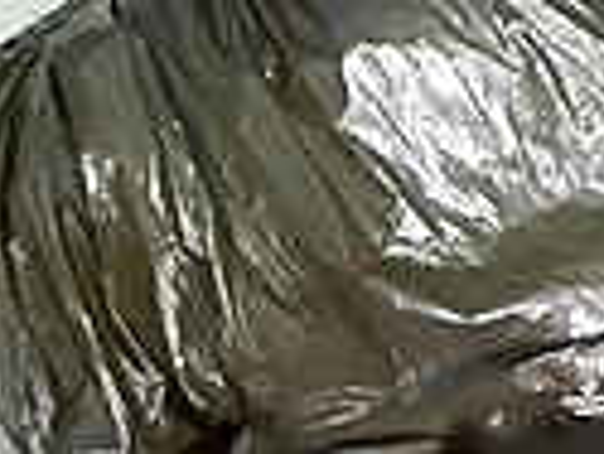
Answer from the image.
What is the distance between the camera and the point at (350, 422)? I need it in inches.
4.8
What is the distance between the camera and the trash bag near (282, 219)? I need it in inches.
4.9
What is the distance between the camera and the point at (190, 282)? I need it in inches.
5.0
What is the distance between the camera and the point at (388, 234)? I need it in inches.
4.7
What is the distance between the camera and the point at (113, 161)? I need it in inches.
5.2
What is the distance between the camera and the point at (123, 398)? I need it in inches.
5.1
